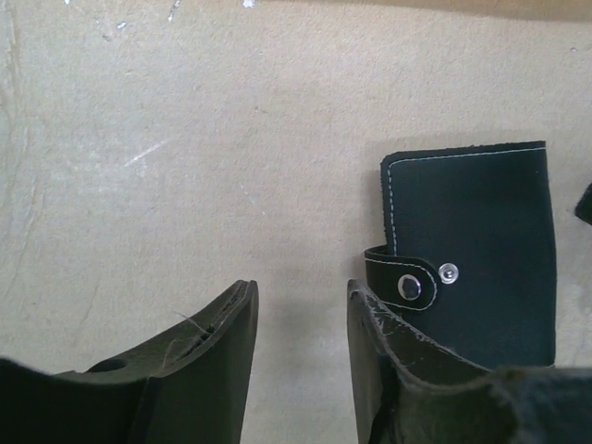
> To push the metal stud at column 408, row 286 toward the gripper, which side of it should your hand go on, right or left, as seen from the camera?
right
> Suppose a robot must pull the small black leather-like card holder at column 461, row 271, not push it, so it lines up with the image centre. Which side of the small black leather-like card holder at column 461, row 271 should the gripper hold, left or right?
left
